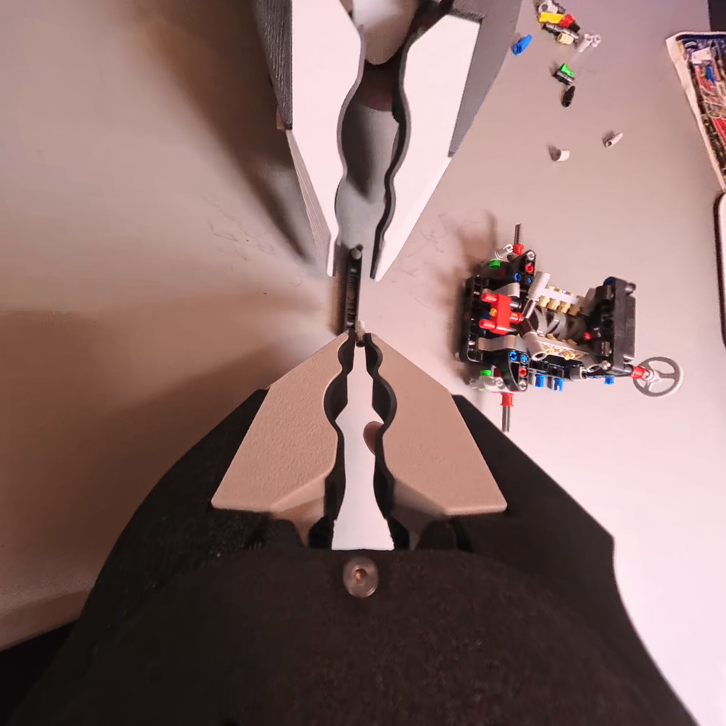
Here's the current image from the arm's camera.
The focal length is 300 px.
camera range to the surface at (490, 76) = 12 centimeters
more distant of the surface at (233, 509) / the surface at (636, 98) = the surface at (636, 98)
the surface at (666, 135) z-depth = 27 centimeters
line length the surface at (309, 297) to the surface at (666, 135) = 35 centimeters
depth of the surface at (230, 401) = 16 centimeters
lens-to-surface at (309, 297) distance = 18 centimeters
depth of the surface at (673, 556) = 22 centimeters
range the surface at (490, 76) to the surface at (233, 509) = 17 centimeters
